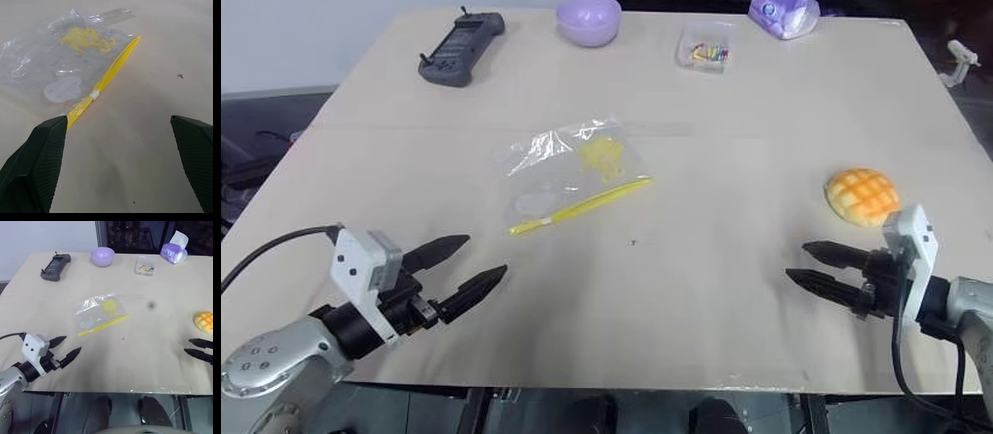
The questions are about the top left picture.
> Need to know the nearer one: the spot at pixel (129, 181) or the spot at pixel (110, 137).
the spot at pixel (129, 181)
> is the spot at pixel (43, 136) closer than 0.04m to the camera
no
> what is distance between the spot at pixel (129, 181) and the spot at pixel (40, 205)
Answer in metres. Round it.
about 0.09m
> Any idea how far the spot at pixel (43, 136) is from the spot at pixel (60, 109)? Answer in metres. Round it.
about 0.11m
> the camera and the spot at pixel (13, 154) more than 0.037m apart?
yes
> What is the distance between the camera and the spot at pixel (123, 119)? Answer in metres. Round it.
about 0.18m
> Between the spot at pixel (40, 205) and the spot at pixel (60, 109), which is further from where the shot was taken?
the spot at pixel (60, 109)
